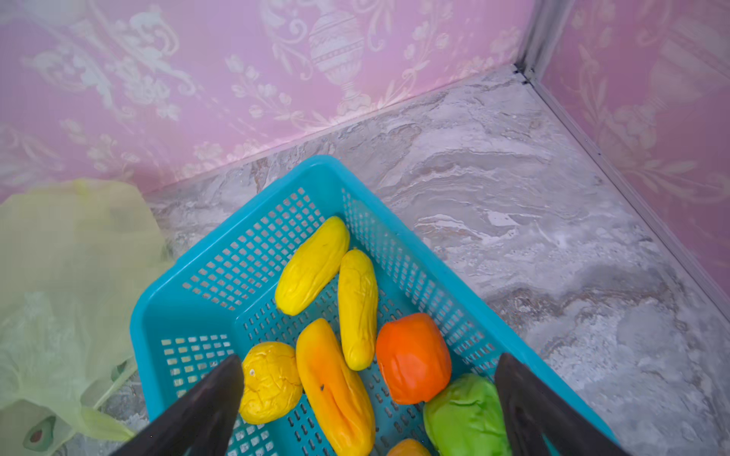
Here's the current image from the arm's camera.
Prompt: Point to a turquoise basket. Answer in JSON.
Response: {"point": [253, 220]}

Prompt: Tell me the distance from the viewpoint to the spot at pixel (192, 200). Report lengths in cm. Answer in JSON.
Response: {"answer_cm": 45.7}

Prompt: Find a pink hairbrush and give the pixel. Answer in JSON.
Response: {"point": null}

